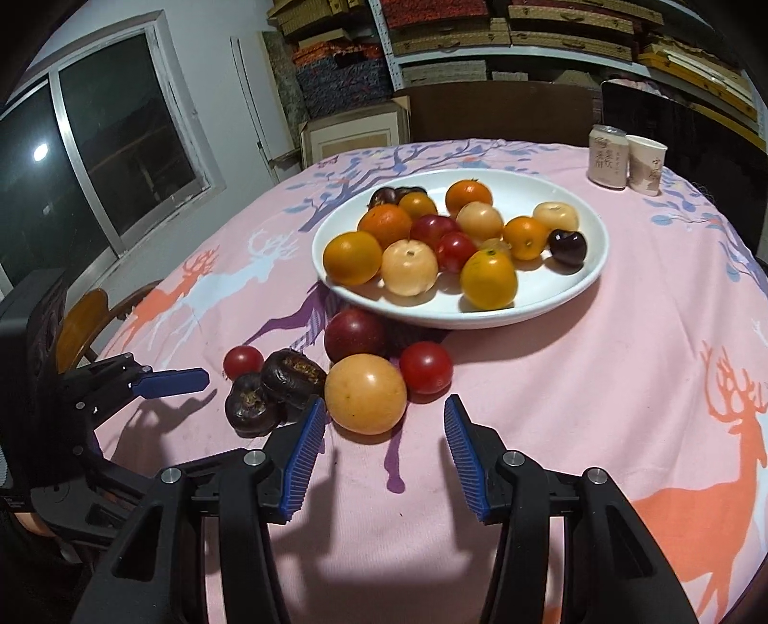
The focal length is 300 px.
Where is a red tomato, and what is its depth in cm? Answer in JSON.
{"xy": [425, 363], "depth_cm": 15.2}
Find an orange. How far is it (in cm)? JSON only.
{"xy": [526, 234], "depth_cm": 19.0}
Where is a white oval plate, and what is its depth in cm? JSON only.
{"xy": [547, 287], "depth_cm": 18.8}
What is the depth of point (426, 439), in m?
0.145
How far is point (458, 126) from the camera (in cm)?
106.3
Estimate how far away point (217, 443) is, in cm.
16.7
